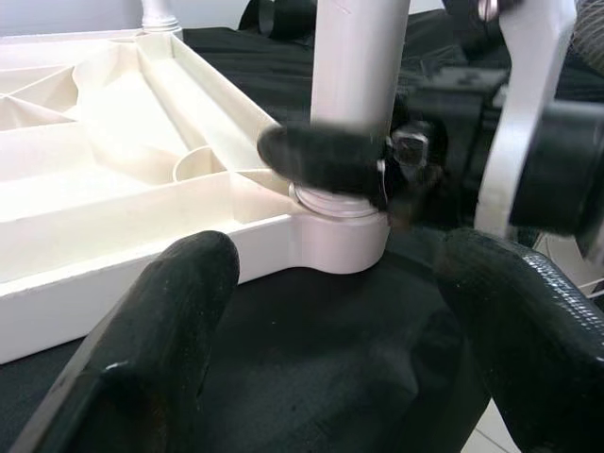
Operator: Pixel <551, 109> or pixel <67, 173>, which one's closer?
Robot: pixel <551, 109>
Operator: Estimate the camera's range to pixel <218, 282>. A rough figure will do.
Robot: 8 cm
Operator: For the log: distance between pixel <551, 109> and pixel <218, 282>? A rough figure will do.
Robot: 11 cm
